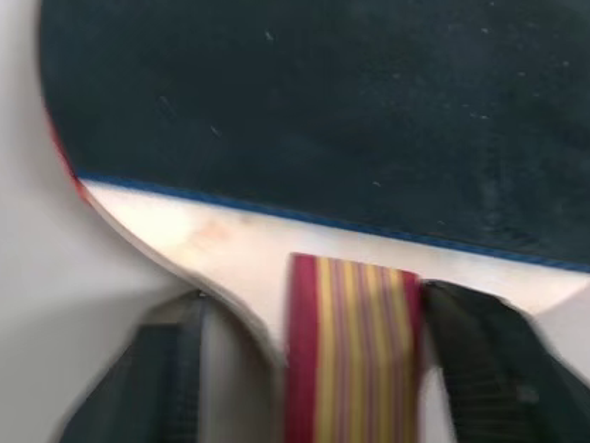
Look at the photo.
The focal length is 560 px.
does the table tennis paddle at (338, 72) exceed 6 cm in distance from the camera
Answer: yes
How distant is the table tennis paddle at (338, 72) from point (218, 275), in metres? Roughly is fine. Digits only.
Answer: 0.06
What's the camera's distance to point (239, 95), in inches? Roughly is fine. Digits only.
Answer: 5
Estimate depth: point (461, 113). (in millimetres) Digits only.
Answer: 143
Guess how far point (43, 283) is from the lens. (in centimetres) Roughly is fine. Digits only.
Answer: 11
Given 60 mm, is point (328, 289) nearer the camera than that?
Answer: no
